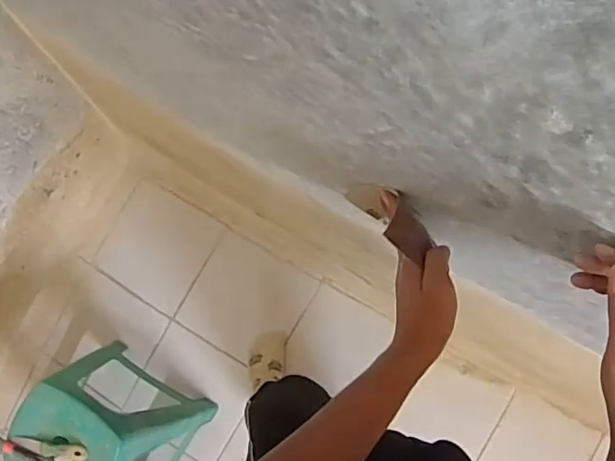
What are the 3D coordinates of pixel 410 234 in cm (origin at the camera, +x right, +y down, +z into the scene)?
(9.7, 0.4, 52.9)

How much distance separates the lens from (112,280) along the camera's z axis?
5.245ft

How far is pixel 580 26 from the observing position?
0.195 m

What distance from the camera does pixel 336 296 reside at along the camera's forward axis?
5.033 ft

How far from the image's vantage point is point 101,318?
5.200ft

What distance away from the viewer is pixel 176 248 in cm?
156.5

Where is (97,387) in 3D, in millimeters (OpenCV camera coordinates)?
(-594, 442, 1490)

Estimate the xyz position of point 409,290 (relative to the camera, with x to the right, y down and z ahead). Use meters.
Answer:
(0.096, 0.057, 0.533)

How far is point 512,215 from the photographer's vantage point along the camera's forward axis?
427 mm

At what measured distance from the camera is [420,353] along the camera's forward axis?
50.4 centimetres

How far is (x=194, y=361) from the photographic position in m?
1.522

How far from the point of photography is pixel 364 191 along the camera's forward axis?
0.609 meters

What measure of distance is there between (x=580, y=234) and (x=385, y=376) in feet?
0.707
